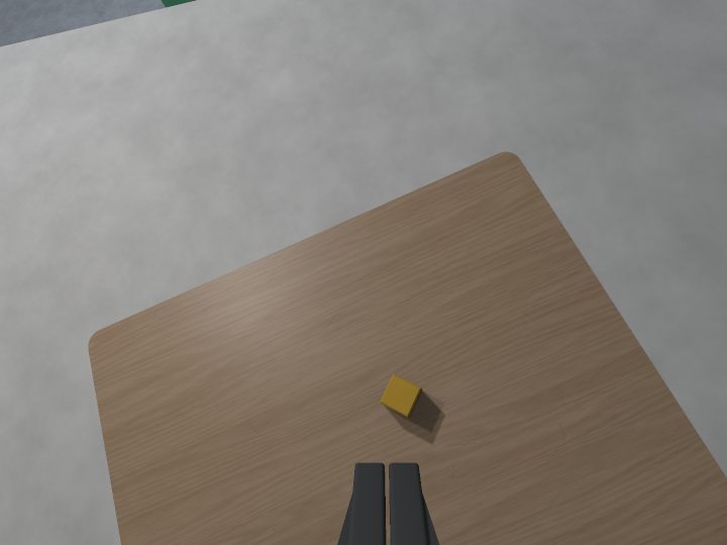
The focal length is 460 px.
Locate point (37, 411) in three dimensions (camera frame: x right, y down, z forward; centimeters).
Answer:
(-32.4, 13.8, 45.4)

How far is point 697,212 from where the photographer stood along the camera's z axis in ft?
1.367

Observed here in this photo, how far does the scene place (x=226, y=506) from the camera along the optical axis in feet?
1.301

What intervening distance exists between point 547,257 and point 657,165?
14.3 cm

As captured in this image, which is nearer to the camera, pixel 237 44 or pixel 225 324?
pixel 225 324

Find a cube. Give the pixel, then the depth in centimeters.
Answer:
(401, 396), 37.8 centimeters

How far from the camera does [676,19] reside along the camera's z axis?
19.18 inches

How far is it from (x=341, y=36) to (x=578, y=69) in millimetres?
272

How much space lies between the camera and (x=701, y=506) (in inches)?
13.53

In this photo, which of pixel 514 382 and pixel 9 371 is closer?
pixel 514 382

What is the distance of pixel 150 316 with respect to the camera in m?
0.468

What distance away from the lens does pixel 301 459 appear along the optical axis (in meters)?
0.399

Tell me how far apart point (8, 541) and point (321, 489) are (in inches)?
11.65

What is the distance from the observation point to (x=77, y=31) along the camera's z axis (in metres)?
0.631

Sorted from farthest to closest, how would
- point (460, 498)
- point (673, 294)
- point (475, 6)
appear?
point (475, 6), point (673, 294), point (460, 498)

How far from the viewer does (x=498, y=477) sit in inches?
14.60

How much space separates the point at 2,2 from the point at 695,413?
2837mm

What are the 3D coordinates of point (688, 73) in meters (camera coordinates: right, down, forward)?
(0.330, -0.203, 0.464)
